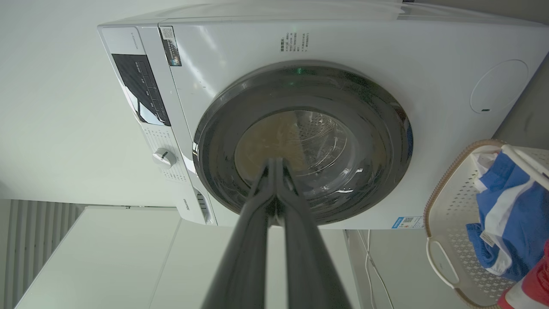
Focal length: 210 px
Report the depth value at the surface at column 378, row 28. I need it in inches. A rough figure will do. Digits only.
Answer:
13
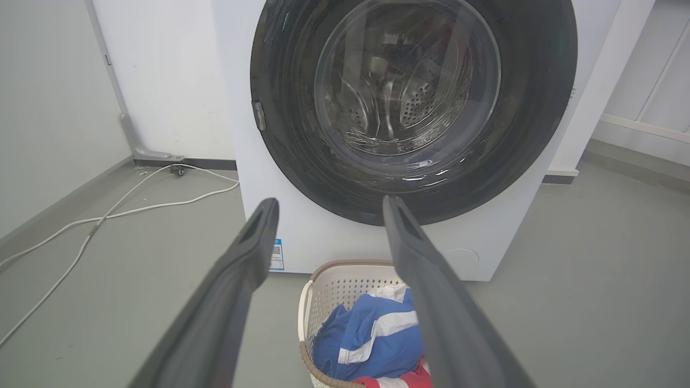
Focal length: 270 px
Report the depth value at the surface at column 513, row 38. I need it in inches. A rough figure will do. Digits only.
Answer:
14
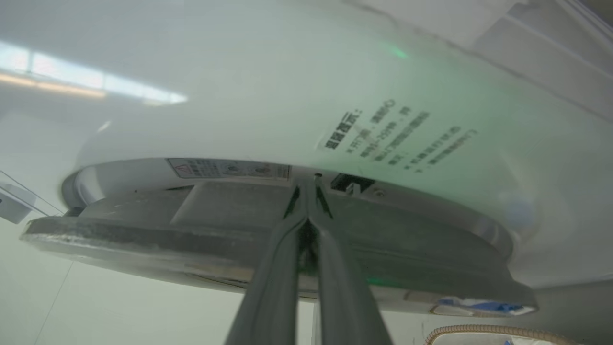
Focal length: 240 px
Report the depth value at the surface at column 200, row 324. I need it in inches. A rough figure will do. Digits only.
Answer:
18
